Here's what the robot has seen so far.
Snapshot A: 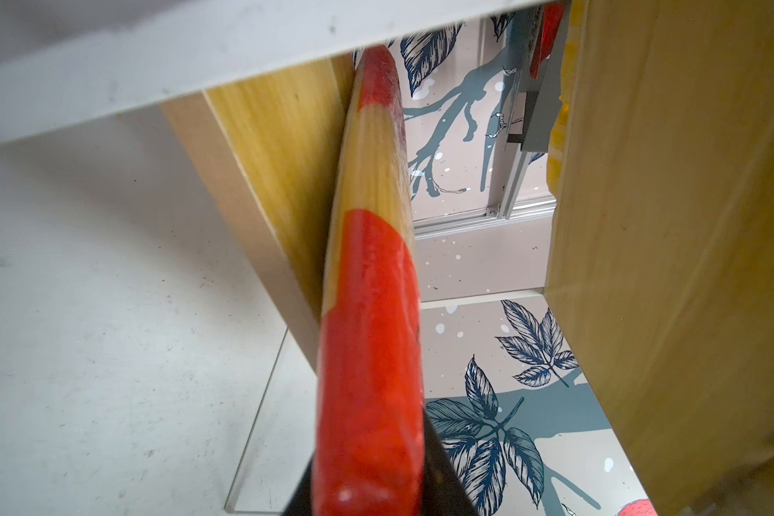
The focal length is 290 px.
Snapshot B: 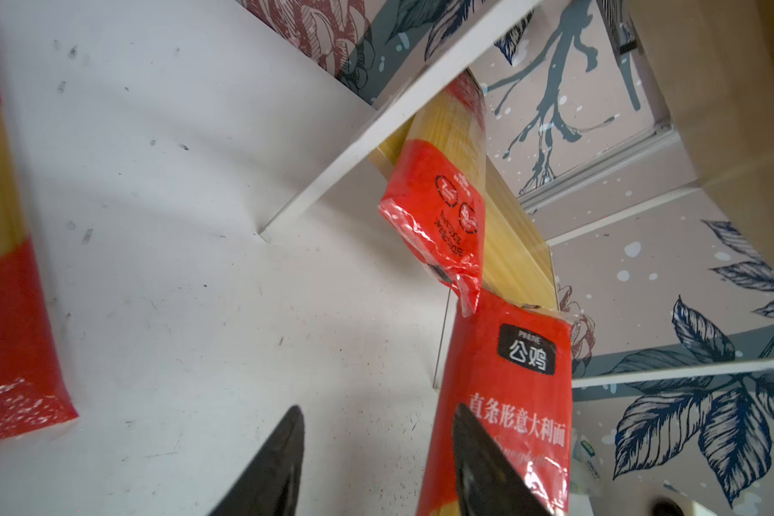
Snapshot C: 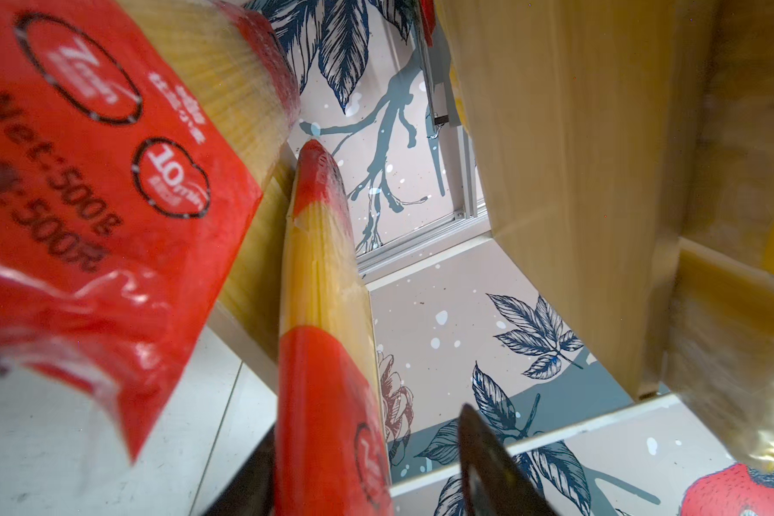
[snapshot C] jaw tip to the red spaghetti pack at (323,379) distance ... 2.3 cm
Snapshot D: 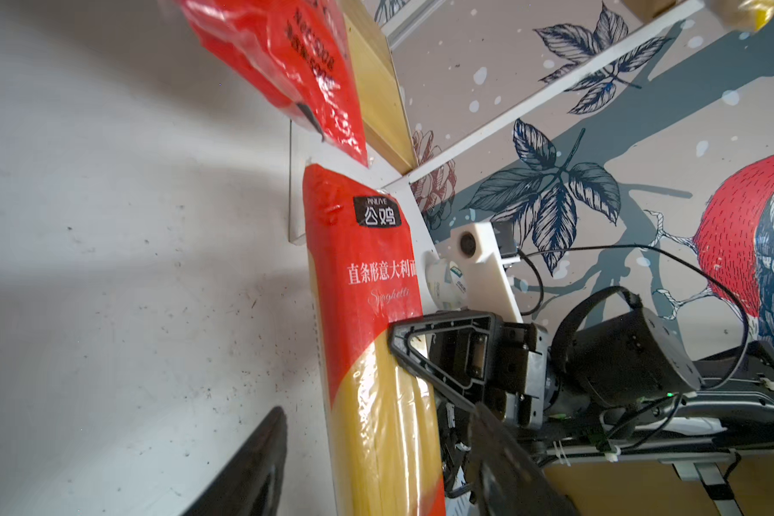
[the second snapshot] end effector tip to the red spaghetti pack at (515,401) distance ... 11.9 cm
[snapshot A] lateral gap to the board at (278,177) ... 2.6 cm to the left
